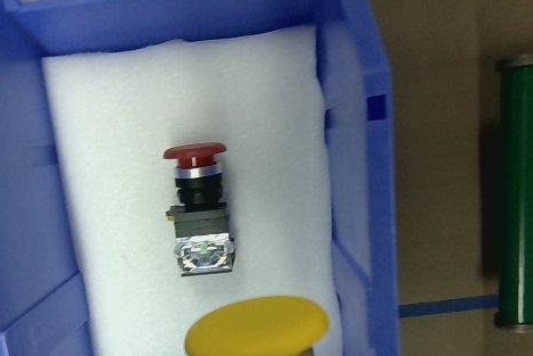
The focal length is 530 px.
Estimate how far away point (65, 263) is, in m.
0.34
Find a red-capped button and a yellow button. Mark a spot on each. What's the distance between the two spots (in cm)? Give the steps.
Red-capped button: at (191, 156), depth ≈ 30.2 cm
Yellow button: at (259, 332), depth ≈ 14.7 cm
Gap in the image plane ≈ 8.5 cm
Depth gap = 30.2 − 14.7 = 15.5 cm
Straight-line distance = √(gap in the image plane² + depth gap²) = √(8.5² + 15.5²) = 17.7 cm
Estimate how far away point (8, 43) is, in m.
0.29
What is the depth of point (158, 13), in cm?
30.2
